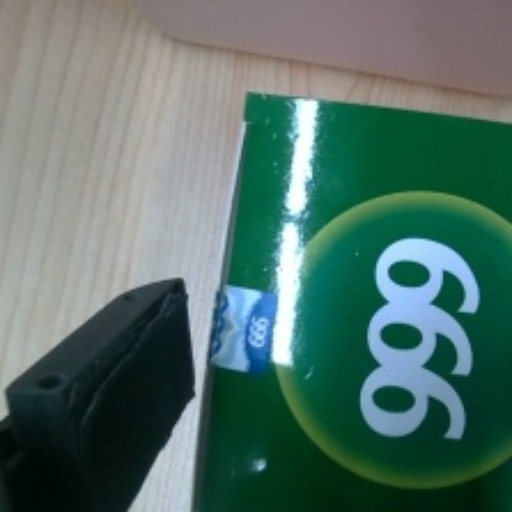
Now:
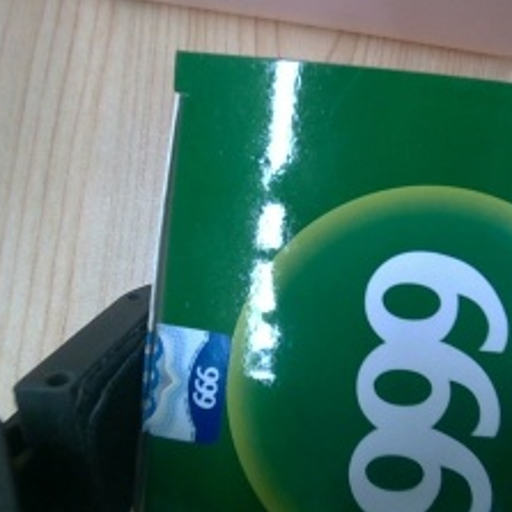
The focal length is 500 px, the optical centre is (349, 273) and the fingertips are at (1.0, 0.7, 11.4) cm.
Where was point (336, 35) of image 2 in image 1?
[357, 75]
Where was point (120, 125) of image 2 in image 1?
[175, 145]
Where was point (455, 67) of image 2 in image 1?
[456, 103]
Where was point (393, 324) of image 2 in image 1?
[395, 290]
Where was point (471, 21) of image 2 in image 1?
[468, 67]
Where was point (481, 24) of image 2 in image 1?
[475, 69]
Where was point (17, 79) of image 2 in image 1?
[93, 105]
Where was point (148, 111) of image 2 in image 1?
[198, 134]
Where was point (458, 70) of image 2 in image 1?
[457, 106]
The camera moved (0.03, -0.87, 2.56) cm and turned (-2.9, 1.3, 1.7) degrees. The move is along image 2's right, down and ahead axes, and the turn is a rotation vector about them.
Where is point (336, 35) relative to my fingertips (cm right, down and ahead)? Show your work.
Same point in image 1: (357, 75)
Lens distortion: small
With the camera's turn undone = (357, 75) rotated by (2.9, -1.3, -1.7) degrees = (339, 45)
Disparity in y = 45 - 35 = 10 px
Pixels from centre = 45 - 273 = -228 px
Depth = (focal length * move down - pixels from centre * move ahead) / disparity = (500 * (-0.87) - (-228) * 2.56) / 10 = (-435 - (-583.68)) / 10 = 148.68 / 10 = 14.9 cm
Right of the camera = (x - centre x) * depth / focal length = (336 - 349) * 14.9 / 500 = -0.4 cm
Down from the camera = (y - centre y) * depth / focal length = (35 - 273) * 14.9 / 500 = -7.1 cm
Offset = (right, down, depth) - fingertips = (-0.4, -7.1, 14.9) - (1.0, 0.7, 11.4) = (-1.4, -7.8, 3.5) cm
Between the fingers? no
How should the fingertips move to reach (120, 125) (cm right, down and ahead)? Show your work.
Same point in image 1: (175, 145)
Lens distortion: small
With the camera's turn undone = (175, 145) rotated by (2.9, -1.3, -1.7) degrees = (155, 122)
Disparity in x = 155 - 120 = 35 px
Pixels from centre = 155 - 349 = -194 px
Depth = (focal length * move right - pixels from centre * move ahead) / disparity = (500 * 0.03 - (-194) * 2.56) / 35 = (15 - (-496.64)) / 35 = 511.64 / 35 = 14.6 cm
Right of the camera = (x - centre x) * depth / focal length = (120 - 349) * 14.6 / 500 = -6.7 cm
Down from the camera = (y - centre y) * depth / focal length = (125 - 273) * 14.6 / 500 = -4.3 cm
Offset = (right, down, depth) - fingertips = (-6.7, -4.3, 14.6) - (1.0, 0.7, 11.4) = (-7.7, -5.0, 3.2) cm
Between the fingers? no
